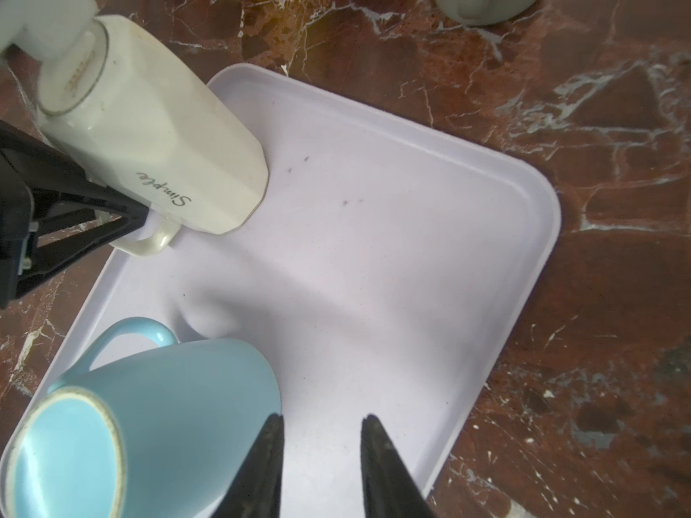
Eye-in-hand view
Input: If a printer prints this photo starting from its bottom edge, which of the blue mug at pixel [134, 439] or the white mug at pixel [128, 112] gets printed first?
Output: the blue mug
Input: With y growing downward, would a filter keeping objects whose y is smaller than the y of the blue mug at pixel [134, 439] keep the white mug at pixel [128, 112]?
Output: yes
